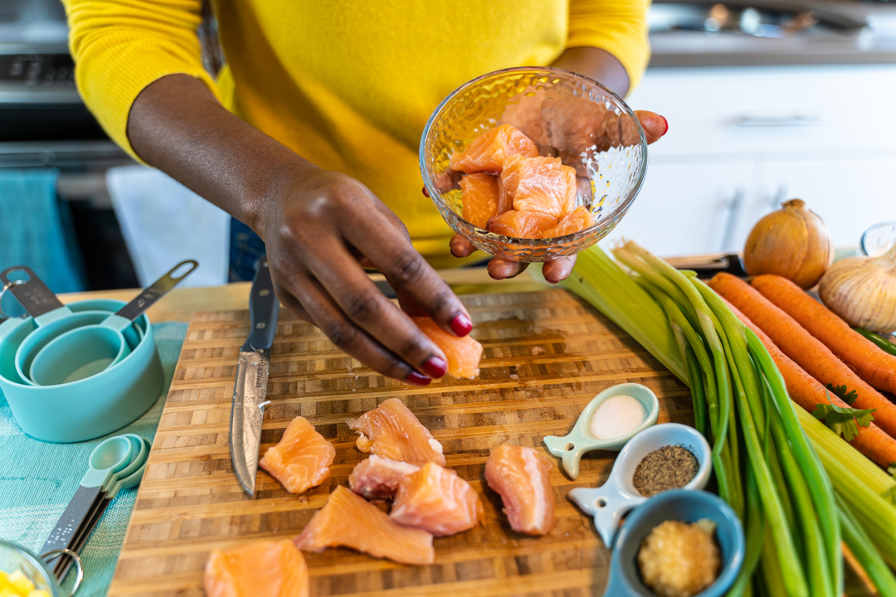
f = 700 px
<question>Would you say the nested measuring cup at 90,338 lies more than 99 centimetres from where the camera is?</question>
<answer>No</answer>
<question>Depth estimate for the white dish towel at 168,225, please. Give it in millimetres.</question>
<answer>It's roughly 959 millimetres from the lens.</answer>
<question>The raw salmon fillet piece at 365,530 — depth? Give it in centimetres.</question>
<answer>Close to 42.6 centimetres.</answer>
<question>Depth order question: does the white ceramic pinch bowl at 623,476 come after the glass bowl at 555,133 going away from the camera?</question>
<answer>No</answer>
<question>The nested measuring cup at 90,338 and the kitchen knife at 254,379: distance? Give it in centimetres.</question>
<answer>About 12.8 centimetres apart.</answer>
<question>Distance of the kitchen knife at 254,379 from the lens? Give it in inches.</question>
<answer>I'd estimate 20.1 inches.</answer>
